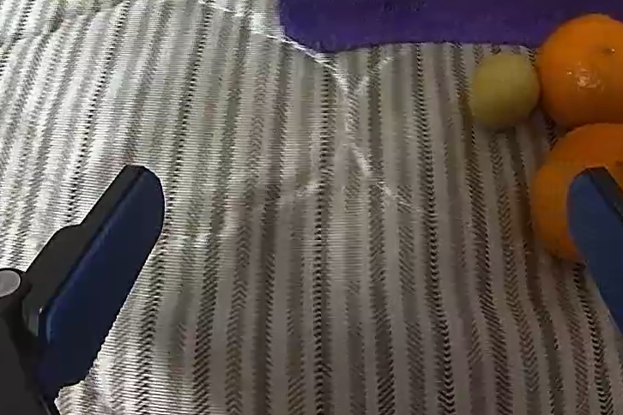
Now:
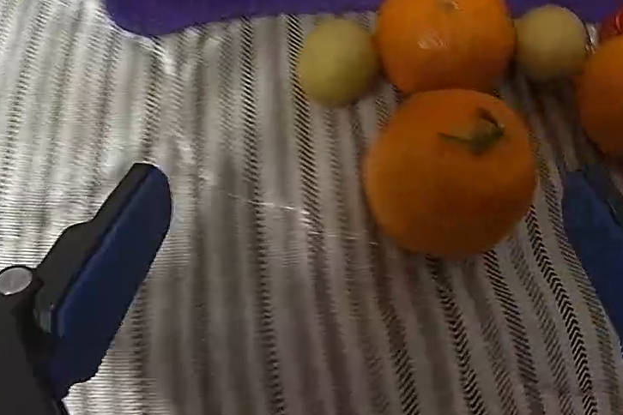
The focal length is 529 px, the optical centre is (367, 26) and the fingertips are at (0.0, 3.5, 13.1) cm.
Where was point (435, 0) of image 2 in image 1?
[595, 44]
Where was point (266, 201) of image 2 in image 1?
[439, 214]
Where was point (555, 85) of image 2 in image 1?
out of view
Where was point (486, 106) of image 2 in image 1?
out of view
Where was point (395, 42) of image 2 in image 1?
[558, 78]
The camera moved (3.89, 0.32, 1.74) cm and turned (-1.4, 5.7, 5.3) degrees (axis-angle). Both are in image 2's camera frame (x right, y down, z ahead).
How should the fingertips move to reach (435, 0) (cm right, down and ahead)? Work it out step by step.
Match in image 1: (595, 44)
Lens distortion: too large to triangulate
Estimated depth ≈ 15.1 cm
Right of the camera = (x - centre x) * depth / focal length = (435 - 367) * 15.1 / 529 = 1.9 cm
Down from the camera = (y - centre y) * depth / focal length = (0 - 26) * 15.1 / 529 = -0.7 cm
Offset = (right, down, depth) - fingertips = (1.9, -0.7, 15.1) - (0.0, 3.5, 13.1) = (1.9, -4.2, 2.0) cm
Would closing now pinch that exact spot? no
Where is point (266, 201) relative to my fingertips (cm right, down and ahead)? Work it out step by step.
Match in image 1: (439, 214)
Lens distortion: small
With the camera's turn undone = (439, 214) rotated by (1.4, -5.7, -5.3) degrees = (402, 193)
Parallax in x = 402 - 266 = 136 px
Pixels from centre = 402 - 367 = 35 px
Depth = (focal length * move right - pixels from centre * move ahead) / parallax = (529 * 3.89 - 35 * 1.74) / 136 = (2057.81 - 60.9) / 136 = 1996.91 / 136 = 14.7 cm
Right of the camera ≈ -3.0 cm
Down from the camera ≈ 5.2 cm
Offset = (right, down, depth) - fingertips = (-3.0, 5.2, 14.7) - (0.0, 3.5, 13.1) = (-3.0, 1.7, 1.6) cm
Would closing now pinch that exact spot? no
